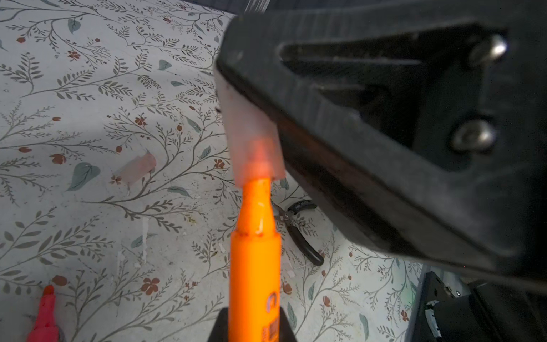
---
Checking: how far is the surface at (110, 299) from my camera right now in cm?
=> The camera is 16.6 centimetres from the surface at (110, 299).
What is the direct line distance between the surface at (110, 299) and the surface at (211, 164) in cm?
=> 17.5 centimetres
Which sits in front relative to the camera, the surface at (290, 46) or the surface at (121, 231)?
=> It's the surface at (290, 46).
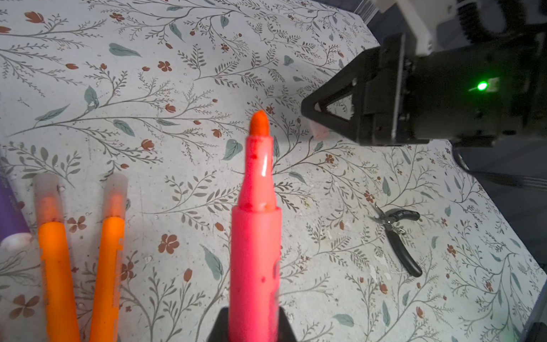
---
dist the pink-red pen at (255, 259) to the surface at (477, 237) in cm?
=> My estimate is 53.4 centimetres.
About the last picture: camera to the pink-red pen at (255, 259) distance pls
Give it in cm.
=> 6.8 centimetres.
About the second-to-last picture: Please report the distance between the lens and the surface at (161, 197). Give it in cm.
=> Maybe 23.7 centimetres.
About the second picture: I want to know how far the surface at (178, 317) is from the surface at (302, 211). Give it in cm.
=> roughly 16.4 centimetres
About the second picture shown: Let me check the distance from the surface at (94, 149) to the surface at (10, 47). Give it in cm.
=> I get 11.9 centimetres.
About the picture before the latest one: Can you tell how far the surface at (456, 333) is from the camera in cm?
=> Maybe 33.4 centimetres.
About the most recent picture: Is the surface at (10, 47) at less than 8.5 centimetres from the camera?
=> nope
